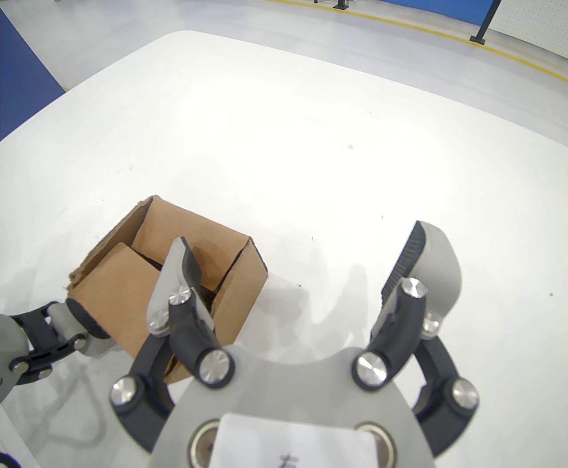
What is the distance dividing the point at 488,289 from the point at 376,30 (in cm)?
287.3

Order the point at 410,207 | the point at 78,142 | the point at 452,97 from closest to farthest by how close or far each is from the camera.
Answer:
the point at 410,207, the point at 78,142, the point at 452,97

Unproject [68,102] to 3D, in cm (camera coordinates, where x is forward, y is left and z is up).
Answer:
(34.1, 40.3, 22.1)

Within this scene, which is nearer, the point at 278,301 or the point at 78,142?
the point at 278,301

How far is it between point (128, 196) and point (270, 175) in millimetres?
169

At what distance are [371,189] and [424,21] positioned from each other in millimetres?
3218

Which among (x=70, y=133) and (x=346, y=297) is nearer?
(x=346, y=297)

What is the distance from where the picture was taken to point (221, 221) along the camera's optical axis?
22.2 cm

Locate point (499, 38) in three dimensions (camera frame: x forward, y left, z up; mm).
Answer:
(1884, -2038, 1834)

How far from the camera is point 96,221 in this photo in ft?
0.731

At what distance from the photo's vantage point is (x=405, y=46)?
75.15 inches

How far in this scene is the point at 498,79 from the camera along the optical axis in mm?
1655

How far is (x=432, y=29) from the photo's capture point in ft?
6.894

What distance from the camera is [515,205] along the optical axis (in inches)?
9.12

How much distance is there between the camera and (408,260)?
8.6 centimetres

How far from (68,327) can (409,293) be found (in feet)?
0.679

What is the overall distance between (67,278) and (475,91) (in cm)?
236.7

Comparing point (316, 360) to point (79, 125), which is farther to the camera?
point (79, 125)

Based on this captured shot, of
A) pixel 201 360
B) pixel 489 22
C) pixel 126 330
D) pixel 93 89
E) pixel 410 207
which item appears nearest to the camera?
pixel 201 360

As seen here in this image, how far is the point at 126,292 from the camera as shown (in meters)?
0.115

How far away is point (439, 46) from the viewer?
192.5 cm

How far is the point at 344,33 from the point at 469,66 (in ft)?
3.899

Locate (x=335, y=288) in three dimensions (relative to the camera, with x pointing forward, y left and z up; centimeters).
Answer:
(18.9, -4.0, -5.6)
